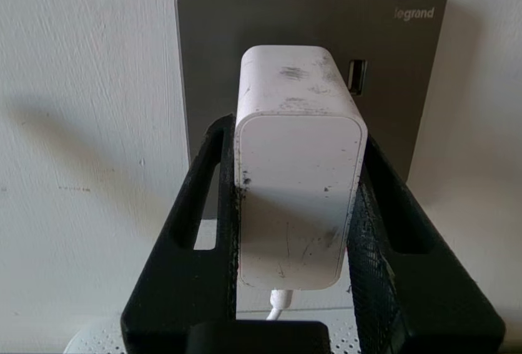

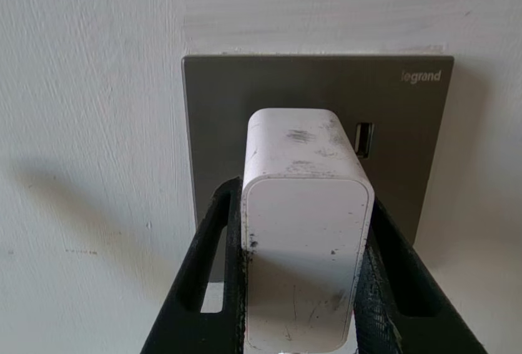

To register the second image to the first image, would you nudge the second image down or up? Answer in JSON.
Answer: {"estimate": "up"}
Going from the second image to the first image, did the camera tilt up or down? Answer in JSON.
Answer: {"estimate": "down"}
